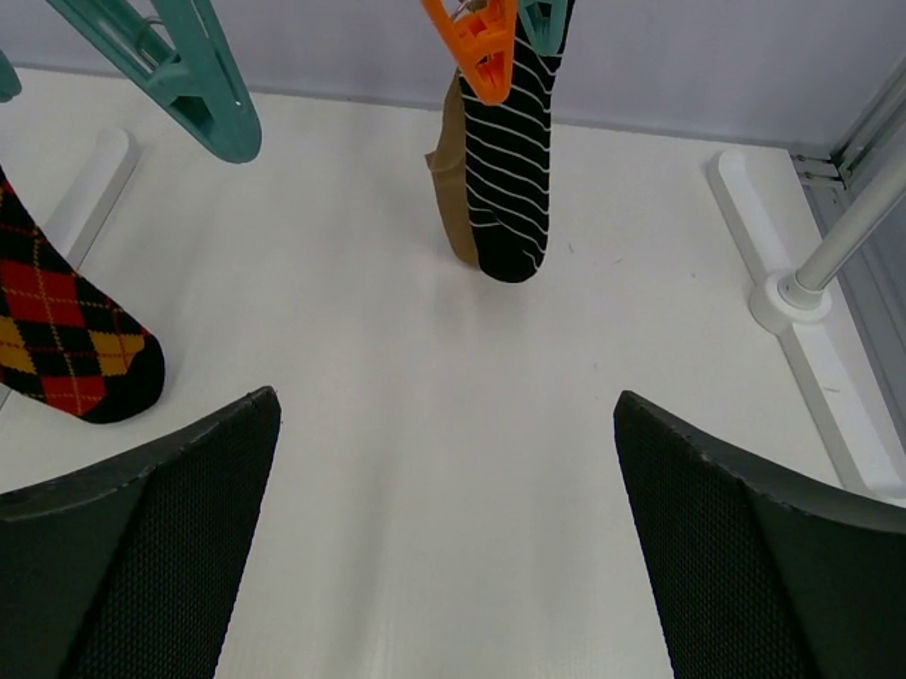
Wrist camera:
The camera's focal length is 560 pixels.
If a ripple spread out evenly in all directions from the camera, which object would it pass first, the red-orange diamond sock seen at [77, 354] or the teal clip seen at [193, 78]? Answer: the teal clip
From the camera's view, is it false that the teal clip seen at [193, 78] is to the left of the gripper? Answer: no
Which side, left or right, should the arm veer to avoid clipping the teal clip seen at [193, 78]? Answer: right
